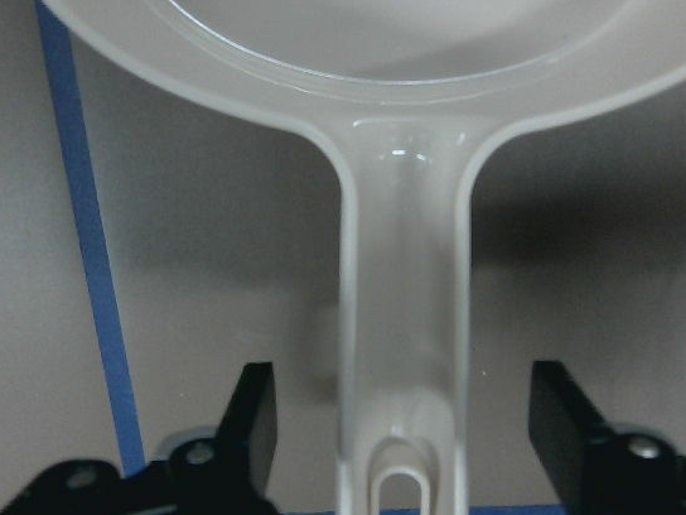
Q1. depth of the spot at (452, 109)
Reply in plain English.
A1. It's roughly 15.6 cm from the lens.

Q2. Quick one: depth of the spot at (35, 420)? Reply in plain English.
A2. Looks like 23.8 cm.

Q3. What is the distance between the camera and the spot at (126, 274)? Reply in plain English.
A3. That's 21.9 cm.

Q4. What depth does the camera see the spot at (566, 211) at? Reply in plain English.
A4. Looks like 20.3 cm.

